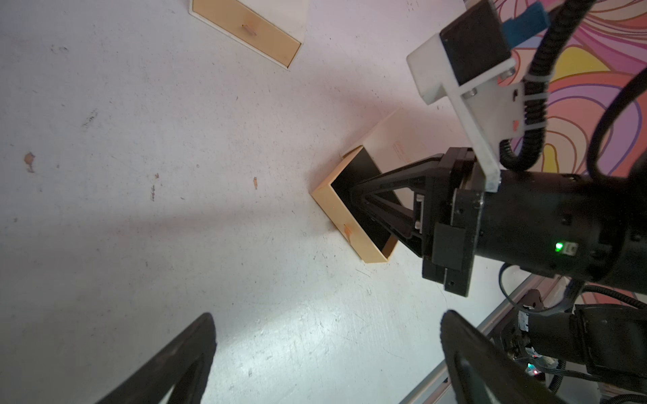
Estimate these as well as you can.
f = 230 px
How far apart are the jaw tips and the cream sleeve located at (396, 139)? I need it in millimetres.
207 mm.

